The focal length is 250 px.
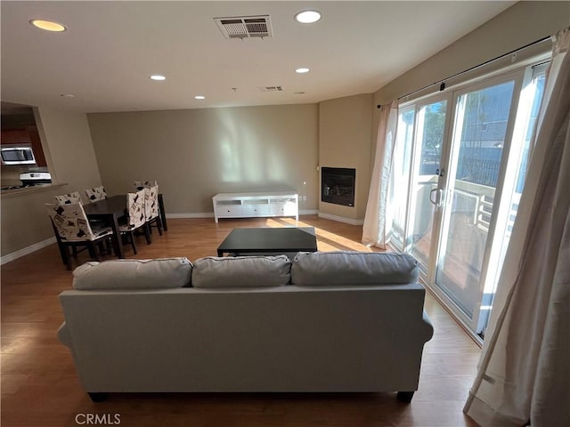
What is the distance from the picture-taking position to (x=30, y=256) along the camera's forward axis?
3885mm

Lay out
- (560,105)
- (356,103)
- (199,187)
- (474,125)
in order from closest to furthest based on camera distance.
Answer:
1. (560,105)
2. (474,125)
3. (356,103)
4. (199,187)

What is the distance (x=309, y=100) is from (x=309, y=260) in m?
4.19

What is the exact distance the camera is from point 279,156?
210 inches

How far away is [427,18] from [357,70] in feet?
4.00

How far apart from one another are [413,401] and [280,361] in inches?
34.2

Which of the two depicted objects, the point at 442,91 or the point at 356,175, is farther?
the point at 356,175

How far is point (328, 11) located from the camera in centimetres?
153

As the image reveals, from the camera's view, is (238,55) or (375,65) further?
(375,65)

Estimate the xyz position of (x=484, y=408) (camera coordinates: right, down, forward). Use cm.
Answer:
(112, 110, 138)

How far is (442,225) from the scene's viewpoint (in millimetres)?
2477

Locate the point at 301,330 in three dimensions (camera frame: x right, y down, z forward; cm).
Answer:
(9, 64, 135)

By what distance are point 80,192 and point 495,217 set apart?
6.56 metres

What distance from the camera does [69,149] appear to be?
15.6 ft

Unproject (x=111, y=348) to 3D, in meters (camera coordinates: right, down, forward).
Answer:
(-0.99, 0.77, 1.41)

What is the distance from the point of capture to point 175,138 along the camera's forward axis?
5.30 metres

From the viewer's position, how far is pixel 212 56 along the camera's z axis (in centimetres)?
220

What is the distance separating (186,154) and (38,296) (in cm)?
349

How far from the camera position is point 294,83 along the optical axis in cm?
332

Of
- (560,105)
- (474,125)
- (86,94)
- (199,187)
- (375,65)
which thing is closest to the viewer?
(560,105)

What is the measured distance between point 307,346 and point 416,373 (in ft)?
2.13

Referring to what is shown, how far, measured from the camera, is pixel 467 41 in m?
1.92

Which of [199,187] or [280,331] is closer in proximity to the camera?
[280,331]
